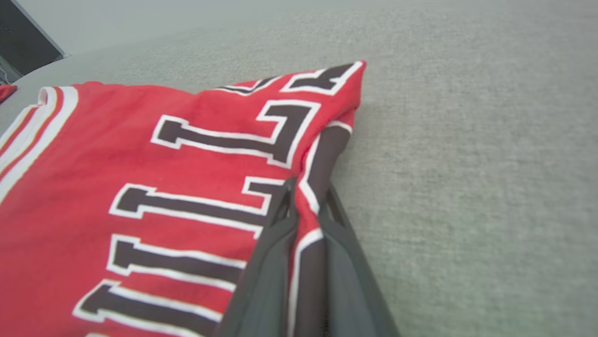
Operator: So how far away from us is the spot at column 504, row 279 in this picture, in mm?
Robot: Around 76 millimetres
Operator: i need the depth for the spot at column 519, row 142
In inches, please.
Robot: Around 4.0 inches
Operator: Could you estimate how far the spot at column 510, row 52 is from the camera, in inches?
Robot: Around 5.4 inches
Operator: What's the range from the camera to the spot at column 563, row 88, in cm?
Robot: Around 11.2 centimetres
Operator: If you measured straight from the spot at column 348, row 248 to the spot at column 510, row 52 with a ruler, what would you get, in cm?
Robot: Around 14.5 centimetres
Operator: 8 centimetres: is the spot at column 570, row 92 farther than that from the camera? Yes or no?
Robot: Yes
